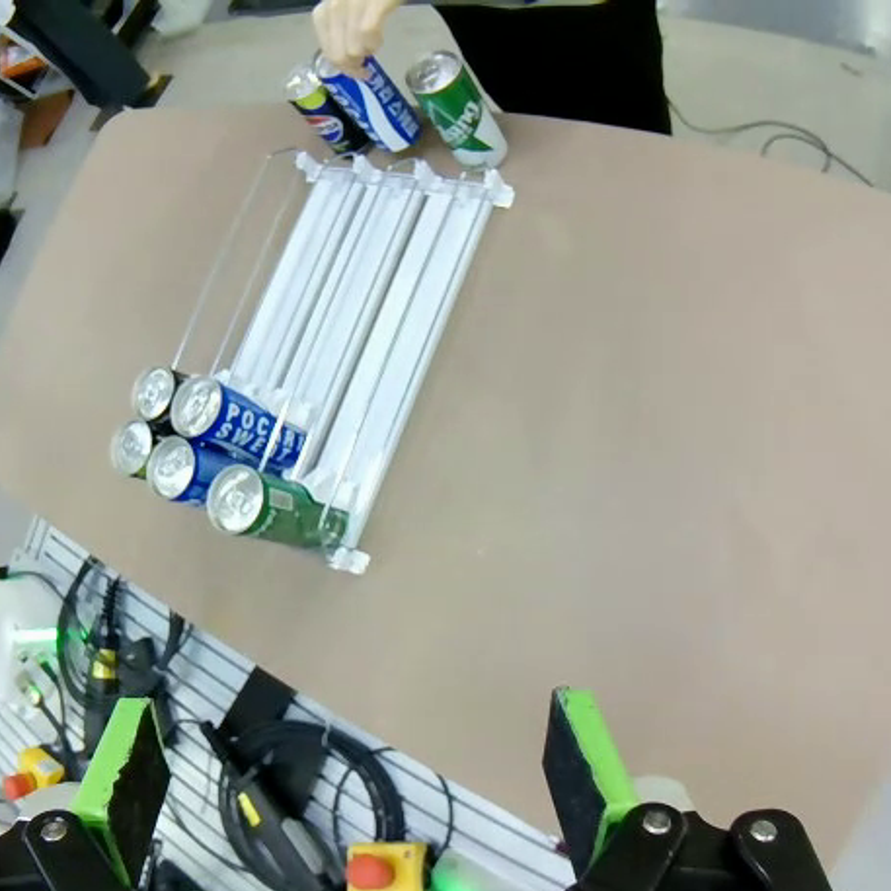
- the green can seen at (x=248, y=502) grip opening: 4.8 centimeters
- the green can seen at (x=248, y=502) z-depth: 51.2 centimeters
